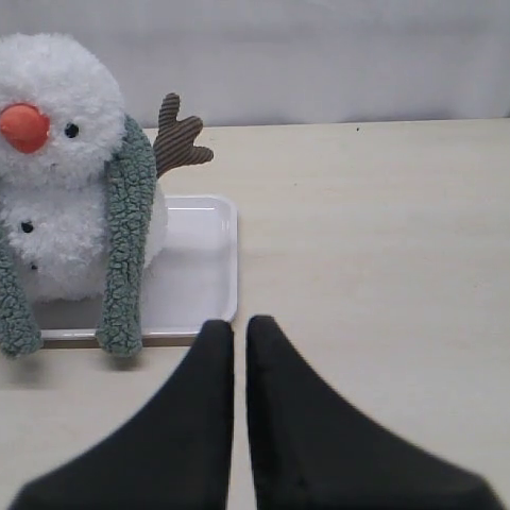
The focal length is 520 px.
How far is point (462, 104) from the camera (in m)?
0.686
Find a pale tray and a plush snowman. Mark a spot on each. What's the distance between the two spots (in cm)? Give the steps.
Pale tray: at (190, 287), depth ~ 42.4 cm
Plush snowman: at (55, 202), depth ~ 34.5 cm
Offset across the image ~ 10.6 cm
Depth offset = 42.4 - 34.5 = 7.9 cm
Distance = sqrt(offset across the image**2 + depth offset**2) = sqrt(10.6**2 + 7.9**2) = 13.2 cm
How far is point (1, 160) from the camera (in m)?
0.331
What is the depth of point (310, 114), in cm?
69.6
